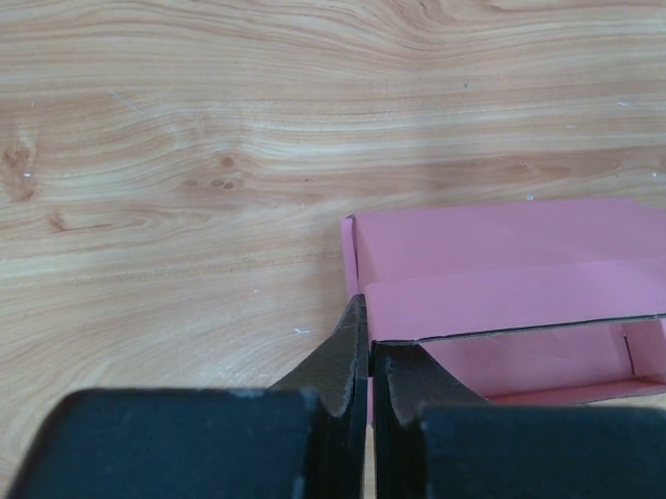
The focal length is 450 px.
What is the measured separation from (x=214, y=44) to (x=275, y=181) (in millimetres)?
75

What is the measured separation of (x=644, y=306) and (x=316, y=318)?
0.133m

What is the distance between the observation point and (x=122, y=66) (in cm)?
22.1

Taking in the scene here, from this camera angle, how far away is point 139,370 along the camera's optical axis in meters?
0.199

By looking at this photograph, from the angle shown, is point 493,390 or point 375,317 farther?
point 493,390

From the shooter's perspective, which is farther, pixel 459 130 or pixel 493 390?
pixel 459 130

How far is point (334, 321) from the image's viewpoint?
202 millimetres

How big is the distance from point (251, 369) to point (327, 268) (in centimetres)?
5.5

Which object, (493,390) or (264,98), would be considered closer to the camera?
(493,390)

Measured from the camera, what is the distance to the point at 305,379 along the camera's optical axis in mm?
84

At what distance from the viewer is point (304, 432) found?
0.105 feet

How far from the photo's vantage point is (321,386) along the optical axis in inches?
3.11

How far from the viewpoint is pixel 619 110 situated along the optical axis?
0.219 meters

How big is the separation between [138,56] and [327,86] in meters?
0.090

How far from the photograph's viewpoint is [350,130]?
217 millimetres

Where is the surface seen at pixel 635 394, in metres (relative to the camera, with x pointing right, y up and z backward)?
(0.125, -0.060, -0.174)

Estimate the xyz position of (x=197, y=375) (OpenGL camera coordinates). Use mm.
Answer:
(-58, -55, -199)
